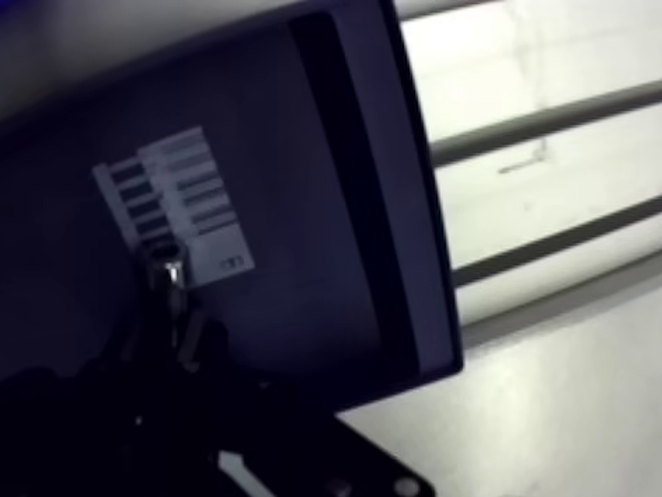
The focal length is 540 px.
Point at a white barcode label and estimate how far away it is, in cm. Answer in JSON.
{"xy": [164, 193], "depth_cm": 15.9}
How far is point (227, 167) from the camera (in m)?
0.16
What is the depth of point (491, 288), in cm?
19.7
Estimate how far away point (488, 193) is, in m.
0.17
